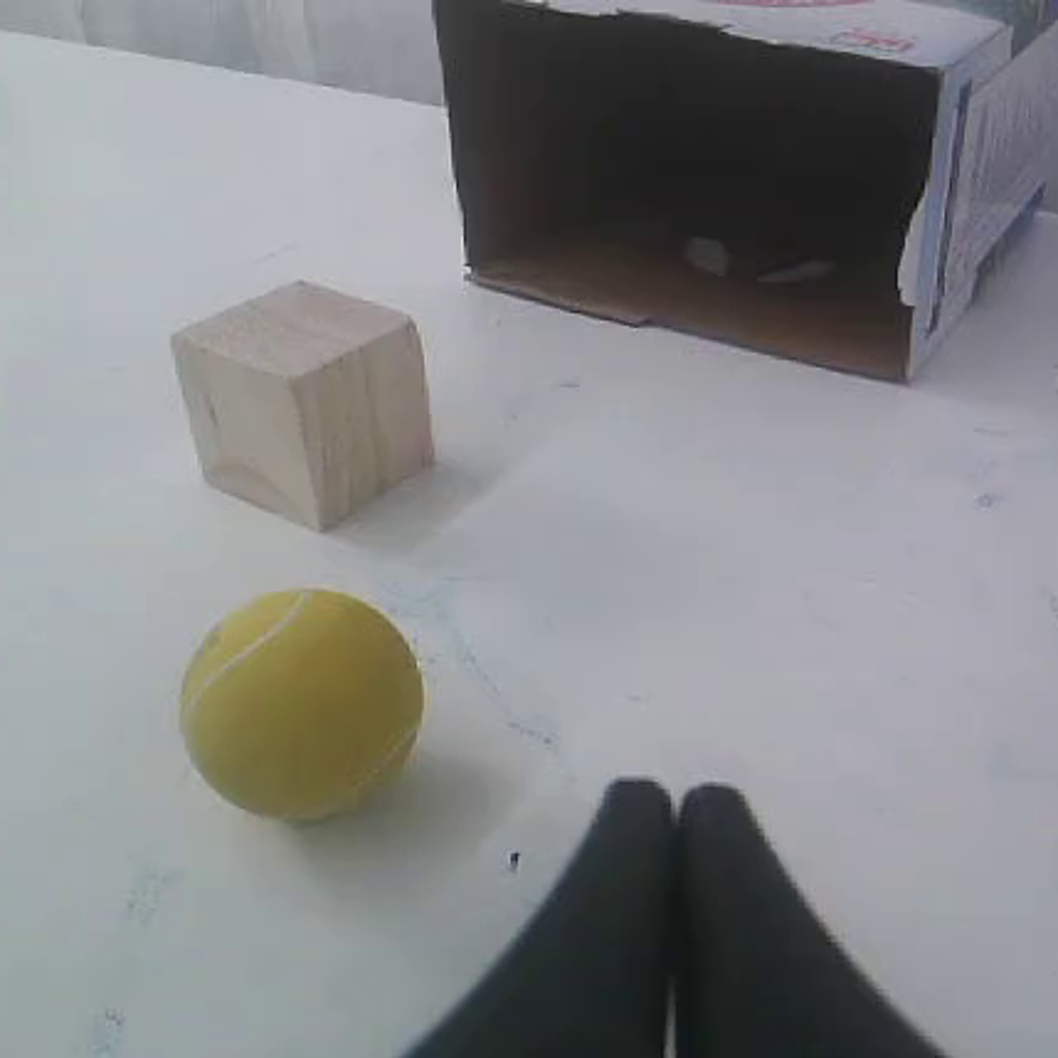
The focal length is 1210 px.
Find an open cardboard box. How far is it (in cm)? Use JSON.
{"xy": [741, 149], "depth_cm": 72.4}
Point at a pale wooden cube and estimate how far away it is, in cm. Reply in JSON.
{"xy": [304, 400], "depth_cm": 41.6}
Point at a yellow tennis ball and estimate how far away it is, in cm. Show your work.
Pixel: (302, 704)
Edges: (220, 622), (384, 786)
Apparent span = sqrt((384 - 220)^2 + (786 - 622)^2) = 232 px
Physical span ≈ 6.0 cm
Distance from the camera = focal length * physical span / apparent span = 1210 * 6.0 / 232 = 31.3 cm
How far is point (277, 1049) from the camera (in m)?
0.280
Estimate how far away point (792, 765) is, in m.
0.350
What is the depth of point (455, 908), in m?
0.311
